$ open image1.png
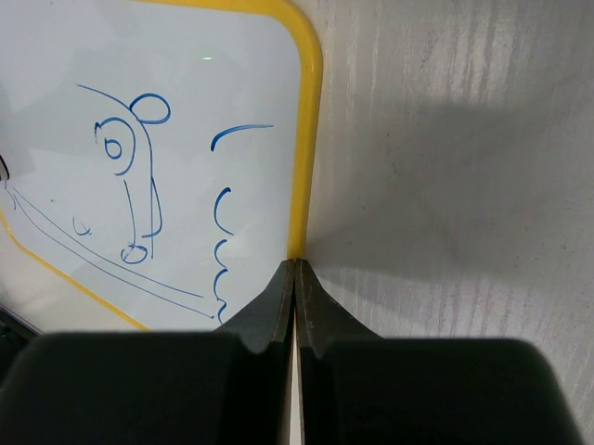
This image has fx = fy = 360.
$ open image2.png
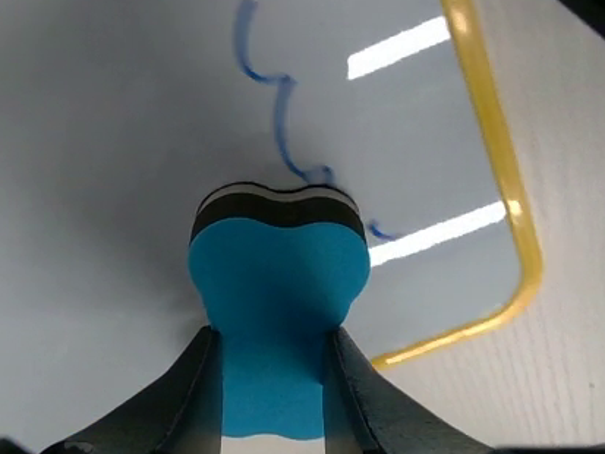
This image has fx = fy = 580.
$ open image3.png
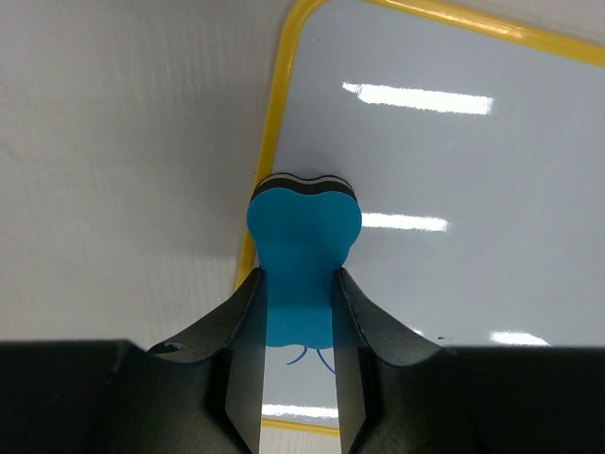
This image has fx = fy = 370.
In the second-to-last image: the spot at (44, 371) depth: 175 mm
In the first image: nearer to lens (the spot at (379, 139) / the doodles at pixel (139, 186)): The spot at (379, 139)
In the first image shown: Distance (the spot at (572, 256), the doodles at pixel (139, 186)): 181 mm
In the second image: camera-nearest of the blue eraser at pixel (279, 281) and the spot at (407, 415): The spot at (407, 415)
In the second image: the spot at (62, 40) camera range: 120 mm
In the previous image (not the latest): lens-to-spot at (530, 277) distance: 167 mm
